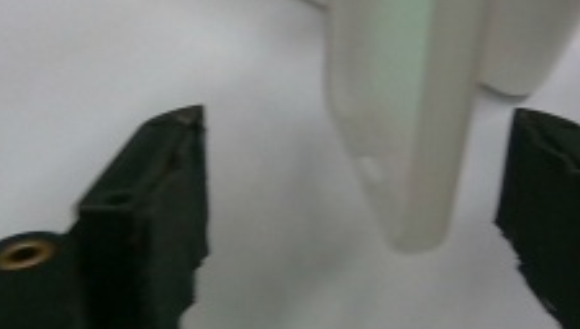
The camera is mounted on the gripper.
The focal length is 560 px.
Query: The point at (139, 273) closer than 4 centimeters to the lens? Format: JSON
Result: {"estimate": false}
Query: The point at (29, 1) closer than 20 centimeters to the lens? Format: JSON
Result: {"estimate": false}
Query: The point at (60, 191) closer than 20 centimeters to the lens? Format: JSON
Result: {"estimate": false}
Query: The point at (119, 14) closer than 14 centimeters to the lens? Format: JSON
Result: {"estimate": false}
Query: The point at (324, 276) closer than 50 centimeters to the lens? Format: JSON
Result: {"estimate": true}
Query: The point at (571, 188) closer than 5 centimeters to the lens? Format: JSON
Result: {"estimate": false}
